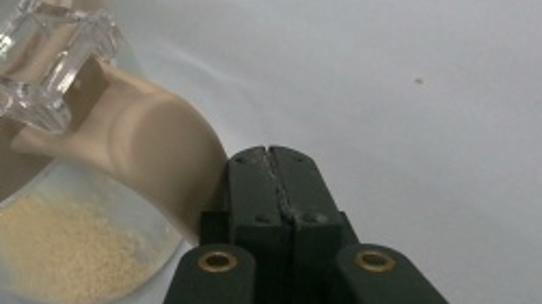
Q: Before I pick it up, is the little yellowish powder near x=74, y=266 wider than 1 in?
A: Yes.
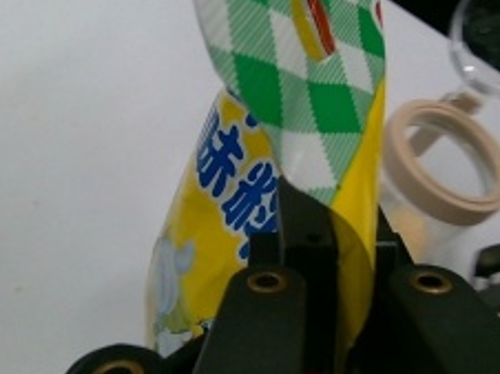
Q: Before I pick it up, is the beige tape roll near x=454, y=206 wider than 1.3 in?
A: Yes.
